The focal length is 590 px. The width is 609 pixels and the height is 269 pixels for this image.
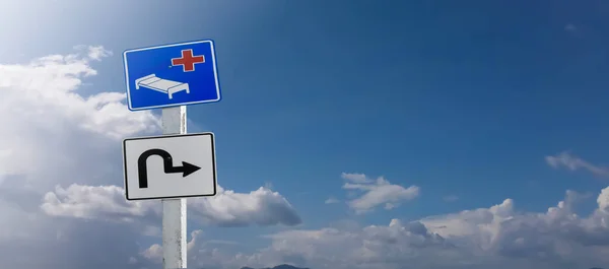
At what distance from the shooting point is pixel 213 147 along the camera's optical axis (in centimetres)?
574

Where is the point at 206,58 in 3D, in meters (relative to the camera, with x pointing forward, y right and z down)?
(6.15, -1.03, -0.80)

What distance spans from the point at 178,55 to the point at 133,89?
602 mm

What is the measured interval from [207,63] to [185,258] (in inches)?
79.0

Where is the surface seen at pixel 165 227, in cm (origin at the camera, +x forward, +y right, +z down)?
(582, -138, 93)

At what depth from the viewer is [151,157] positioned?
5.85m

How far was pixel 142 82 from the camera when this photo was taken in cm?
621

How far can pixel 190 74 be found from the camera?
241 inches

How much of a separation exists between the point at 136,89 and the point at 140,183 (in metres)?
1.04

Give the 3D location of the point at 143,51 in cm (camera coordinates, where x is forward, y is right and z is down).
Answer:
(629, -173, -89)

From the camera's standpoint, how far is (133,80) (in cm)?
624

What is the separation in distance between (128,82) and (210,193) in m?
1.60

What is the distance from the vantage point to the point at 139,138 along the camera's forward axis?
5.92 m

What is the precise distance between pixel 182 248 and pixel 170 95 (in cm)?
156

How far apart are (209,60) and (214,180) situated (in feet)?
4.34

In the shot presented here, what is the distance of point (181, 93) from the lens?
608cm

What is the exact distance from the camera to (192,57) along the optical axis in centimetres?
618

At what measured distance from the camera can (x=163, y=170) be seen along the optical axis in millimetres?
5805
